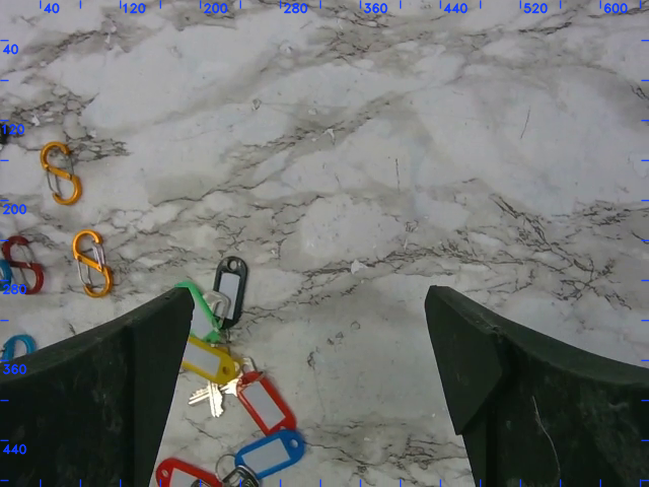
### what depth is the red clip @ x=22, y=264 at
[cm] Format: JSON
{"result_cm": 29.5}

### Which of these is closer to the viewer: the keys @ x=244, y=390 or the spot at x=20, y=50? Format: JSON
{"result": "keys @ x=244, y=390"}

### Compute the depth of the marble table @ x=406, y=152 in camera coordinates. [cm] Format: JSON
{"result_cm": 25.6}

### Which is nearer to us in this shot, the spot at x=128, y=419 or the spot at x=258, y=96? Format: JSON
{"result": "spot at x=128, y=419"}

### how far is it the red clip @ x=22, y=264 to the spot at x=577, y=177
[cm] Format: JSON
{"result_cm": 38.5}

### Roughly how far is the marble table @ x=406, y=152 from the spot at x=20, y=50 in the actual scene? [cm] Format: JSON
{"result_cm": 32.3}

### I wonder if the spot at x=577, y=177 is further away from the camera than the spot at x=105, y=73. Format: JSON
{"result": false}

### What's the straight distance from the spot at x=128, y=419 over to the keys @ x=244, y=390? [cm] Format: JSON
{"result_cm": 16.4}

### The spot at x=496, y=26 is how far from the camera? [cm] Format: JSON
{"result_cm": 25.3}

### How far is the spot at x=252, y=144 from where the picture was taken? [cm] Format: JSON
{"result_cm": 27.6}

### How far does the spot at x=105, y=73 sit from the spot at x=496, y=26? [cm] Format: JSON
{"result_cm": 28.5}

